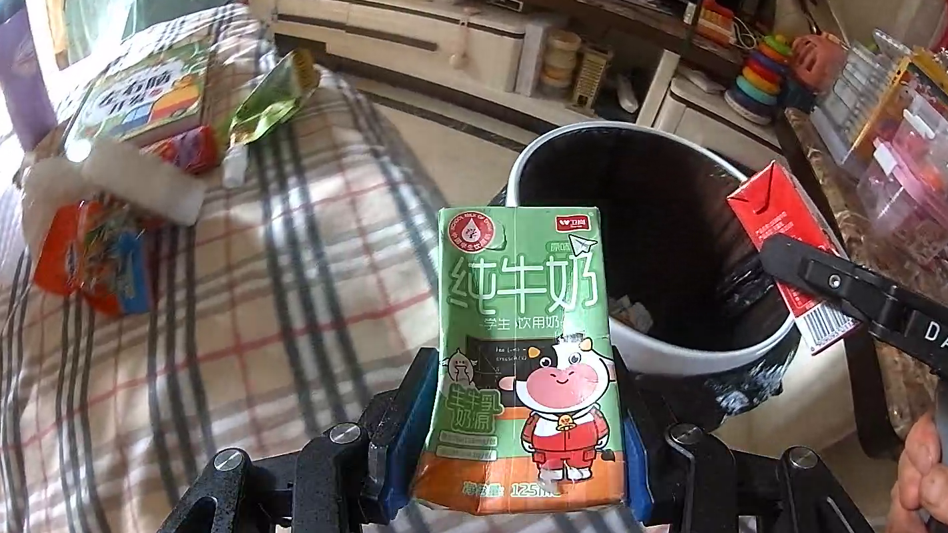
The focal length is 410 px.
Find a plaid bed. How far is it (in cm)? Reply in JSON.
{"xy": [201, 348], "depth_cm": 14.8}
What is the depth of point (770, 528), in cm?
5.5
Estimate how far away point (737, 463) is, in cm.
6.9
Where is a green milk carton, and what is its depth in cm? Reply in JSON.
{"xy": [524, 348], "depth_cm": 9.5}
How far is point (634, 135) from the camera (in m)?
0.301
